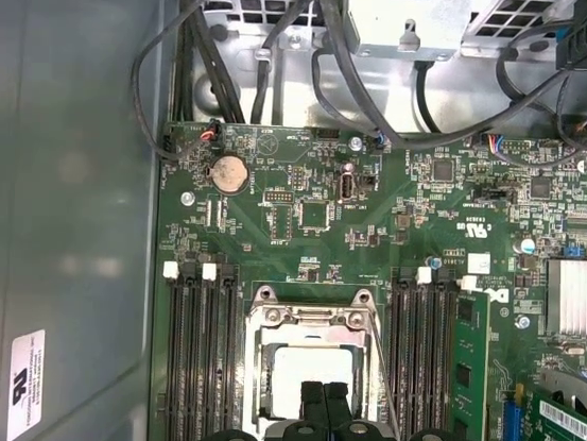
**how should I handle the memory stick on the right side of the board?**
Hold it by its edges and open the slot latch before pulling it straight out, without touching the chips or contacts.

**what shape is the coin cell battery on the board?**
It's a flat round disc.

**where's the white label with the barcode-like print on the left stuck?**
It's stuck on the grey metal panel to the left of the green board.

**Tell me how far into the scene the spot at (x=309, y=316) sits, measured from the camera. Answer in a sentence.**
From the look of it, the spot at (x=309, y=316) is 0.231 m from the camera.

